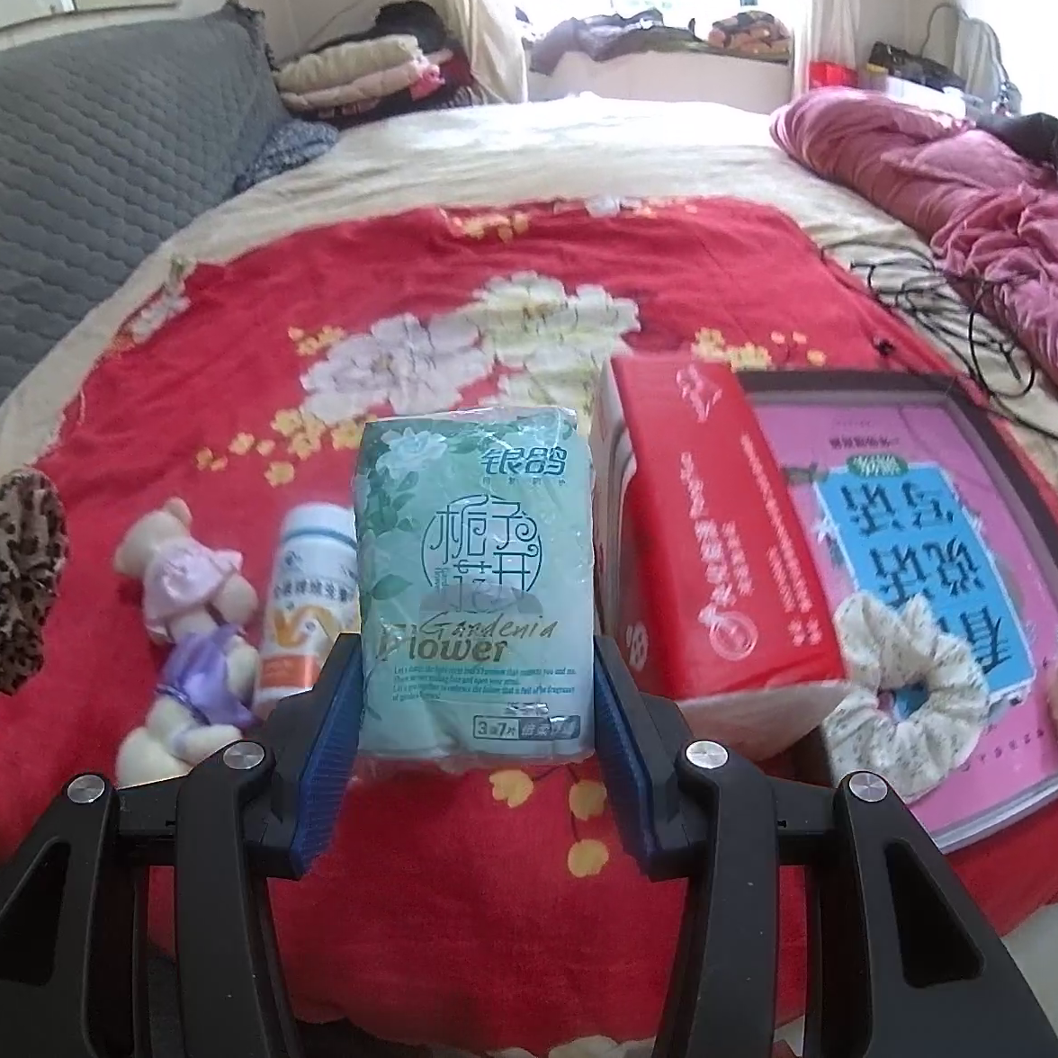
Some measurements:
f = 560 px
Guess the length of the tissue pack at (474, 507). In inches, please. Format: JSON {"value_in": 3.0}
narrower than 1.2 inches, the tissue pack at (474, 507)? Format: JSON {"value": false}
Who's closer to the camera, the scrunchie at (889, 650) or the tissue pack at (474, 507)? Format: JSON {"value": "tissue pack"}
